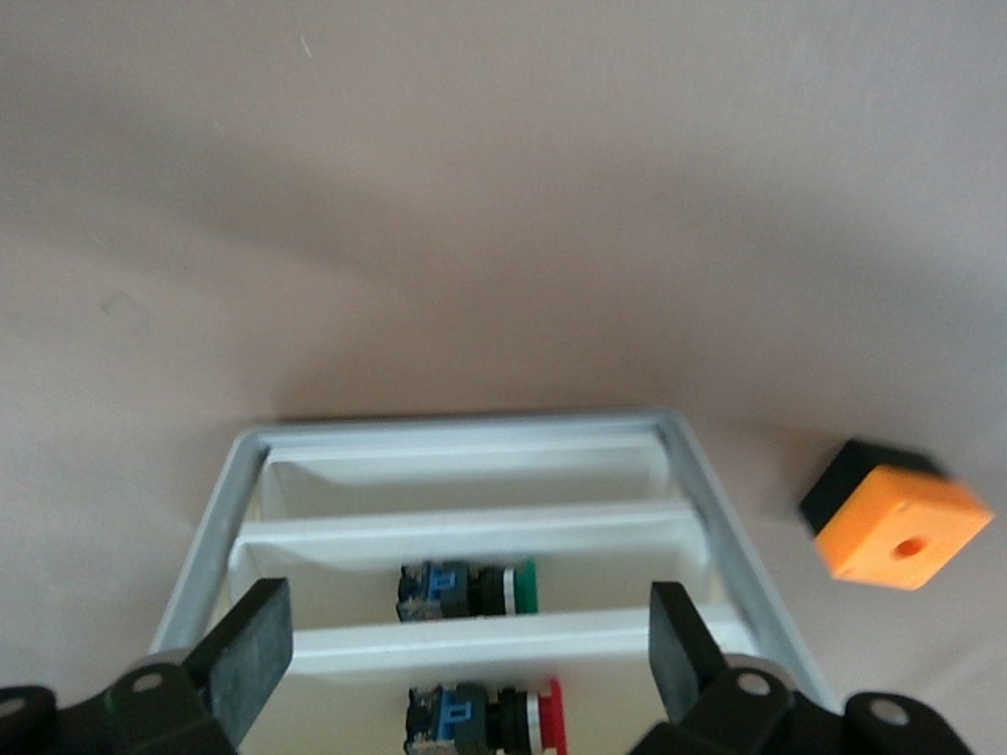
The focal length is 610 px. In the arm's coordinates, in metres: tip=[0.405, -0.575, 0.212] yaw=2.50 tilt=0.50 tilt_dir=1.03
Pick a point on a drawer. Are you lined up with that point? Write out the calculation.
Drawer: pixel (474, 430)
Spot straight below the gripper: (466, 279)
Offset right in the picture ≈ -0.001 m
Offset up in the picture ≈ -0.098 m
Picture right, in the arm's axes = (cos(yaw), sin(yaw)) = (cos(2.50), sin(2.50)) = (-0.801, 0.598)
Picture up, in the arm's axes = (-sin(yaw), cos(yaw)) = (-0.598, -0.801)
Move = offset right · picture right + offset up · picture up = -0.001 · (-0.801, 0.598) + (-0.098) · (-0.598, -0.801) = (0.059, 0.078) m
New position = tip + move = (0.405, -0.575) + (0.059, 0.078) = (0.464, -0.497) m
Distance to move = √(0.059² + 0.078²) = 0.098 m
Lined up (within 0.02 m)? 0.098 ≥ 0.02, so no
